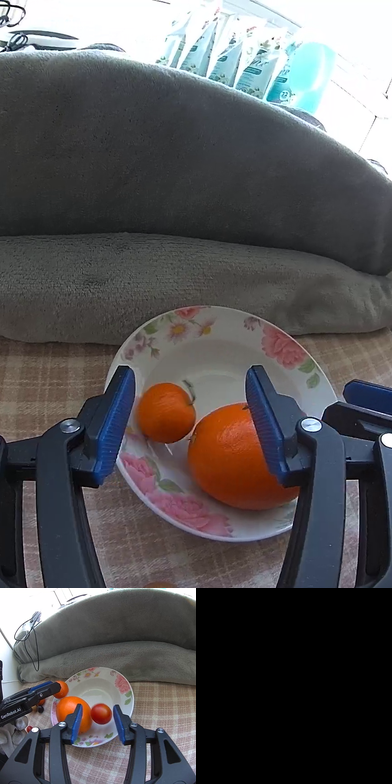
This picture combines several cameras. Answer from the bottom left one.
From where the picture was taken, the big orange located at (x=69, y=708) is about 0.138 m away.
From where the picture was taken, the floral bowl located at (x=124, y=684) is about 0.175 m away.
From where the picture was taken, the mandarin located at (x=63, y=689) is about 0.178 m away.
